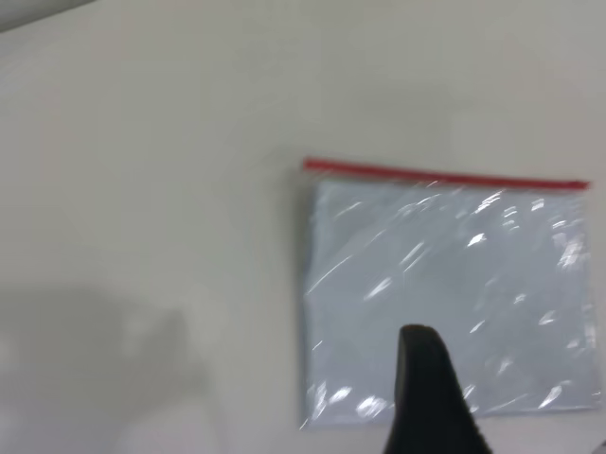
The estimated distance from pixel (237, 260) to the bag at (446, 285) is 7.2 inches.
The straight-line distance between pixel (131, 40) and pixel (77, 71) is 2.0 inches.
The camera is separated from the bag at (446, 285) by 19.8 inches.
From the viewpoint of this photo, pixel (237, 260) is 19.5 inches away.
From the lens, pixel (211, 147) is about 19.2 inches away.
